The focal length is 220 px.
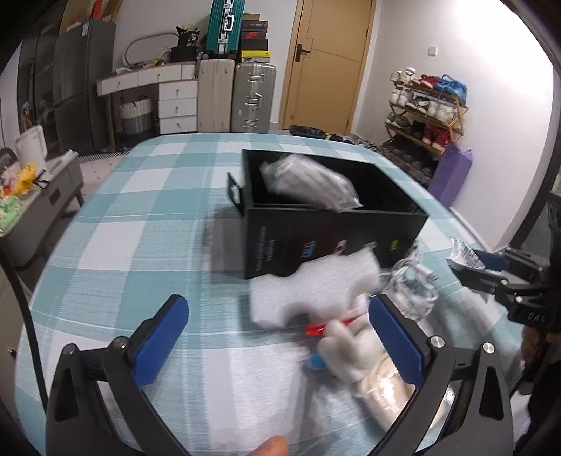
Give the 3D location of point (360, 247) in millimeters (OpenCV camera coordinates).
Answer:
(73, 12, 183)

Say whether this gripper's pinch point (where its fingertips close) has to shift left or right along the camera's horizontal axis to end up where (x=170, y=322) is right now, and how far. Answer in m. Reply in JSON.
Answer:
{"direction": "left", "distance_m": 0.049}

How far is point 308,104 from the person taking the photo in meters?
2.11

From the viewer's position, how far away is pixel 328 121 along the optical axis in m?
2.29

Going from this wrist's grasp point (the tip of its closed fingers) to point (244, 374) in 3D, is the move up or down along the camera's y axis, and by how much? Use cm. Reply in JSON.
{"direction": "down", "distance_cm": 6.0}

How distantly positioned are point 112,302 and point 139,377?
0.420 feet

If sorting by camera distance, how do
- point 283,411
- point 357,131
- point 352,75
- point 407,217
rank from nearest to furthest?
point 283,411 → point 407,217 → point 352,75 → point 357,131

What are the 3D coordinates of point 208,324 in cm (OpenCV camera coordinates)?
(-5.3, 6.8, 14.5)

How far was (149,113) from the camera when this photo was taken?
1.46 m

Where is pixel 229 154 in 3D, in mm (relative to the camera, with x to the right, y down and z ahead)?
(-97, -154, 397)

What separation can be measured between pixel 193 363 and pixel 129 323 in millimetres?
62

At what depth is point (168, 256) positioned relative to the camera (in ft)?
0.61

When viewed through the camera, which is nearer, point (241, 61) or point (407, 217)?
point (407, 217)

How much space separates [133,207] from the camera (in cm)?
23.4

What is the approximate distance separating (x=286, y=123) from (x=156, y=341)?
2525 millimetres

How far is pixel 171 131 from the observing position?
5.197ft

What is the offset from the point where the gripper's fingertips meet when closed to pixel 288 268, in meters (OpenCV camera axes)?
(0.008, -0.005, 0.053)

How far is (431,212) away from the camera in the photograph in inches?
13.84

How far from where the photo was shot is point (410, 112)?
1.23m

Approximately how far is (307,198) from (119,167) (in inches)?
15.11

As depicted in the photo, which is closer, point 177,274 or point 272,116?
point 177,274

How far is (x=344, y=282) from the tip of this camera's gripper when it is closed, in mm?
42

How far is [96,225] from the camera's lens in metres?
0.20

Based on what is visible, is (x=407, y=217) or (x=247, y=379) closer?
(x=247, y=379)

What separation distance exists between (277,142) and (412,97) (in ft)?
4.94

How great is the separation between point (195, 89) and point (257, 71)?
52.9 centimetres

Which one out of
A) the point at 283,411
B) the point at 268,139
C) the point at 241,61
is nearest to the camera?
the point at 283,411
